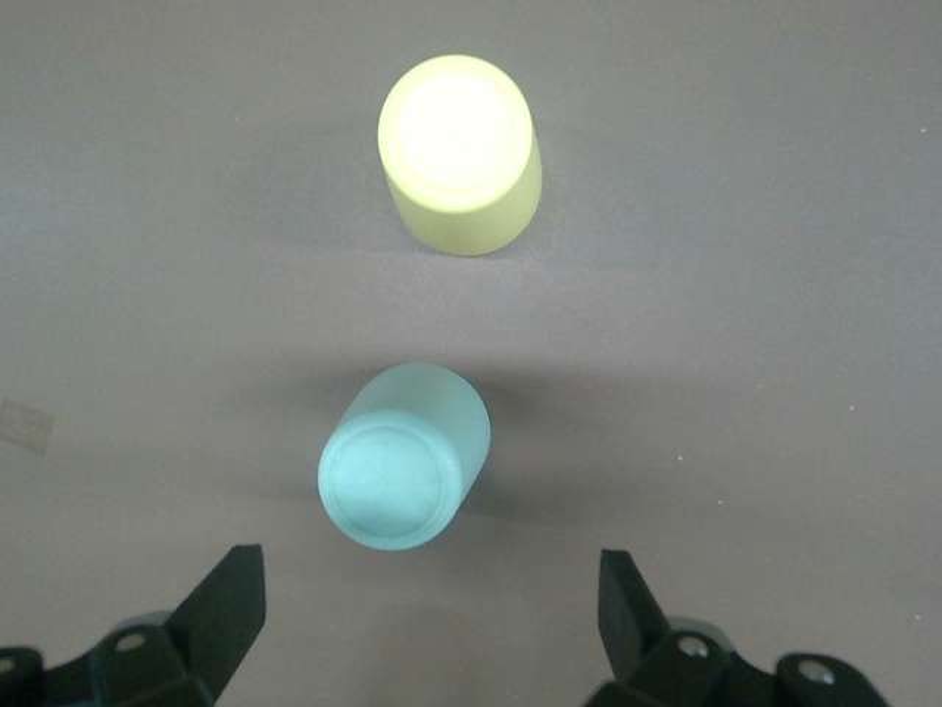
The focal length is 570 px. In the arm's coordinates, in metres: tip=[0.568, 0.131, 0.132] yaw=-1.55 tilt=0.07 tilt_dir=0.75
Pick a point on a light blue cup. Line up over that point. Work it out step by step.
Light blue cup: at (404, 455)
Spot straight below the gripper: (451, 503)
Offset right in the image ≈ -0.018 m
Offset up in the image ≈ 0.018 m
Image right, in the arm's axes = (cos(yaw), sin(yaw)) = (cos(-1.55), sin(-1.55)) = (0.021, -1.000)
Image up, in the arm's axes = (-sin(yaw), cos(yaw)) = (1.000, 0.021)
Move = offset right × image right + offset up × image up = -0.018 × (0.021, -1.000) + 0.018 × (1.000, 0.021) = (0.018, 0.018) m
Target = tip + move = (0.568, 0.131) + (0.018, 0.018) = (0.586, 0.149) m
Distance to move = √(0.018² + 0.018²) = 0.025 m
Lined up already (within 0.02 m)? 0.025 ≥ 0.02, so no
